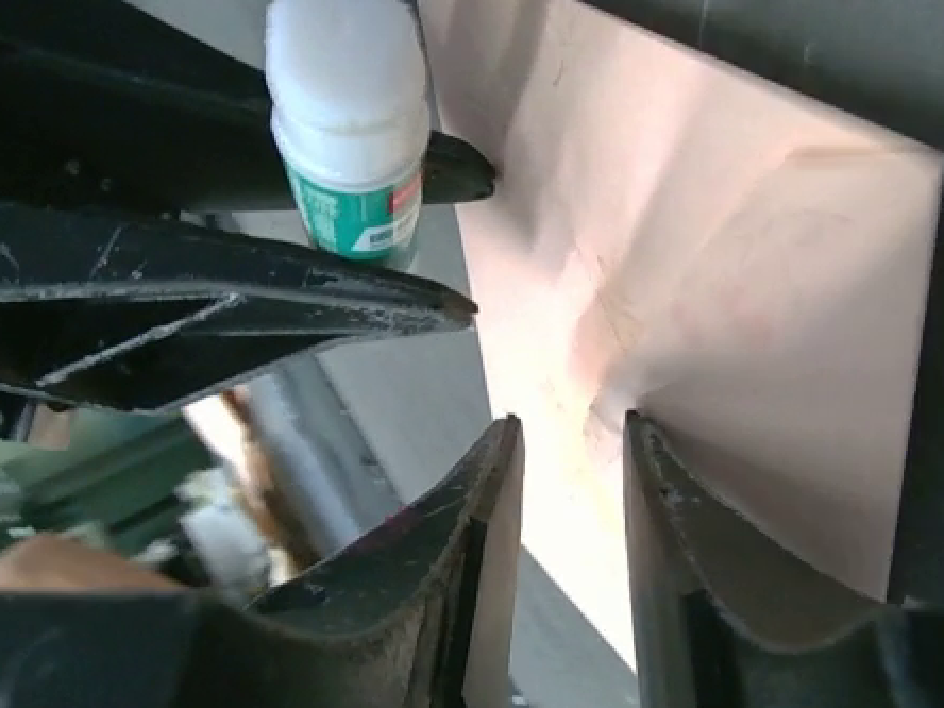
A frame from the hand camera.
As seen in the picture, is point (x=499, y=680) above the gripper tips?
No.

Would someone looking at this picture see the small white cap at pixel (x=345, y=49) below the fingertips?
No.

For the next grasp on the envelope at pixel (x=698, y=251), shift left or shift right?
Right, that's it.

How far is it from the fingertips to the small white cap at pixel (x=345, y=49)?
82 mm.

